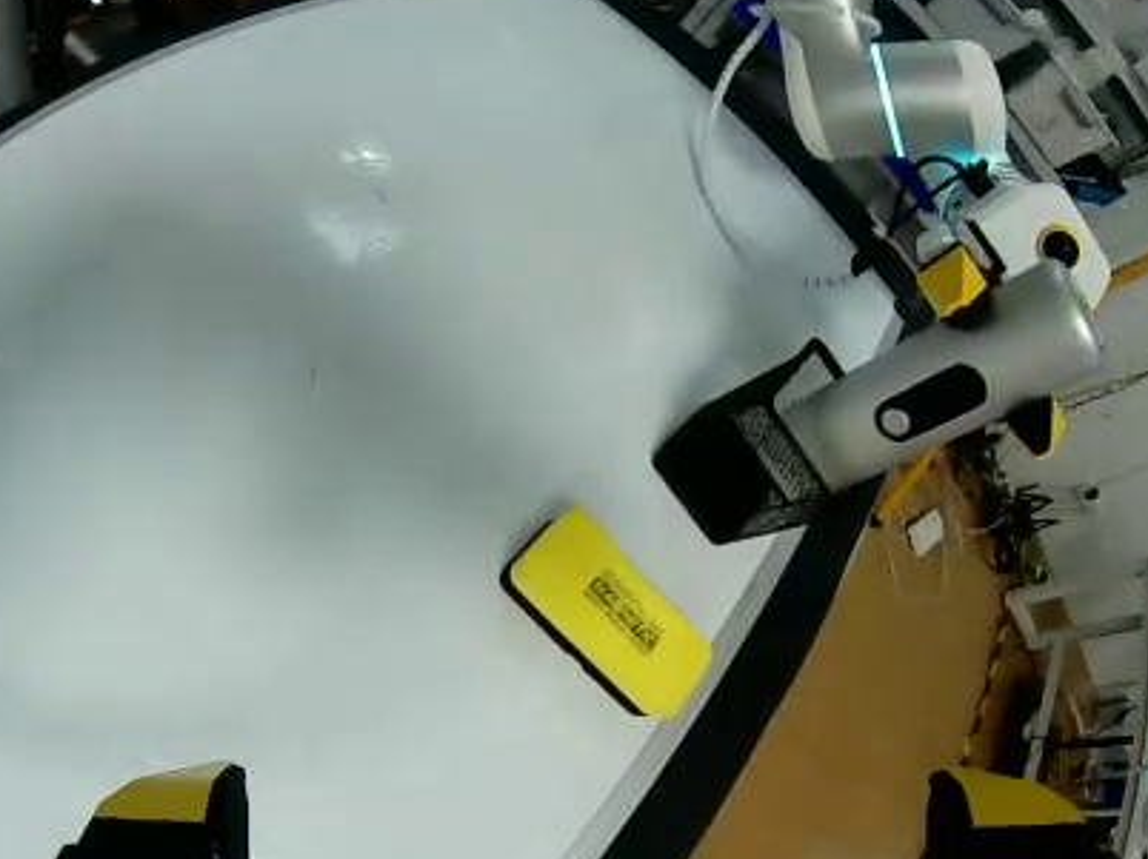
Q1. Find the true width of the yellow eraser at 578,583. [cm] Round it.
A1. 5 centimetres

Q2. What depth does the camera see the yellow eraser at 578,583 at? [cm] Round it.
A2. 28 centimetres

